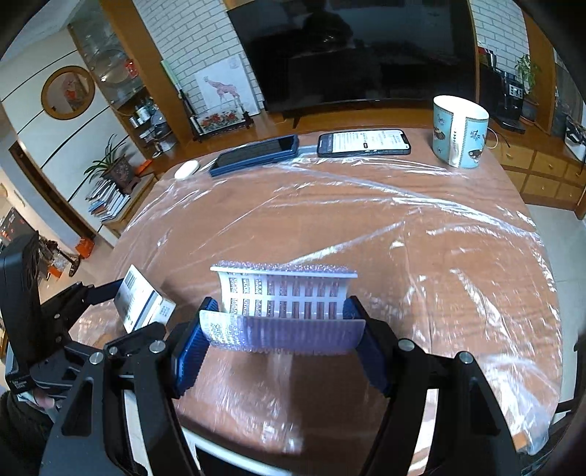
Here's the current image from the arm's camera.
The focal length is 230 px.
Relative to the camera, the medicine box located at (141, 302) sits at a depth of 16.5 centimetres.
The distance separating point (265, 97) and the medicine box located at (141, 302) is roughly 127.2 centimetres.
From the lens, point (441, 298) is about 15.4 centimetres away.
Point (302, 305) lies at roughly 11.1 centimetres from the camera.
